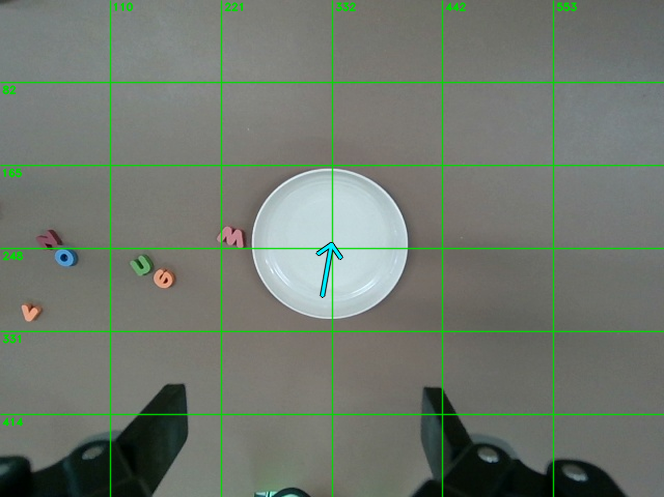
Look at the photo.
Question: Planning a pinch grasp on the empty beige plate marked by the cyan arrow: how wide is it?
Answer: 7.9 inches.

